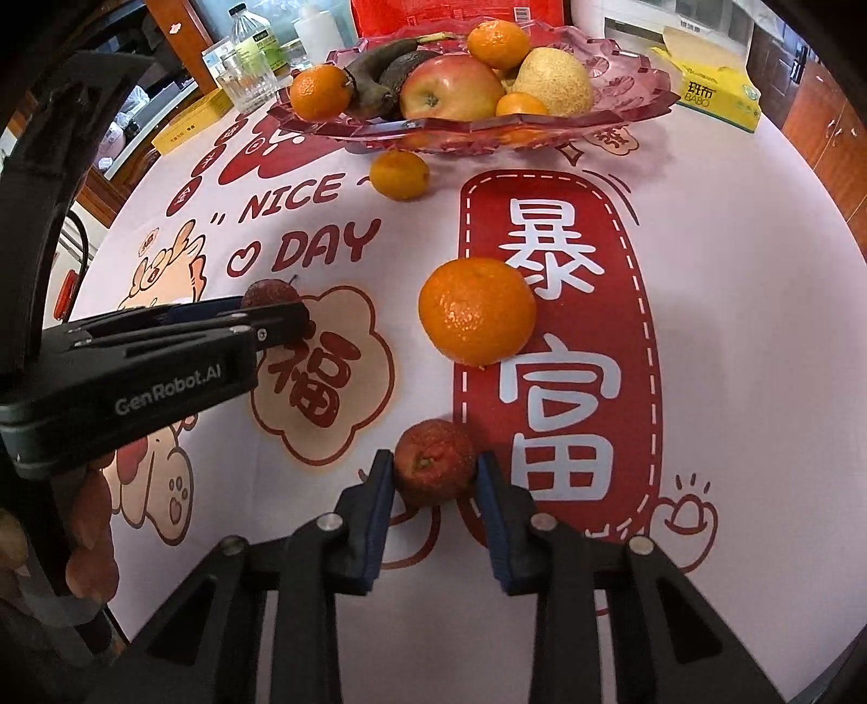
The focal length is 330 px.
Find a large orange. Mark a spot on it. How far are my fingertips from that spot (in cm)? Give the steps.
Where the fingertips would meet: pixel (437, 464), depth ≈ 12.9 cm
Large orange: pixel (477, 310), depth ≈ 11.2 cm
Forward = object depth - fingertip depth = 11.2 - 12.9 = -1.7 cm
Right of the fingertips ≈ 1.4 cm
Down from the fingertips ≈ -5.8 cm
Total distance = √(forward² + right² + down²) = √((-1.7)² + 1.4² + (-5.8)²) = 6.2 cm
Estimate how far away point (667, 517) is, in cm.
10.5
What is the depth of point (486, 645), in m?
0.102
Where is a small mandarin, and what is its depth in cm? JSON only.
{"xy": [399, 175], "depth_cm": 15.9}
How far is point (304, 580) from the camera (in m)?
0.058
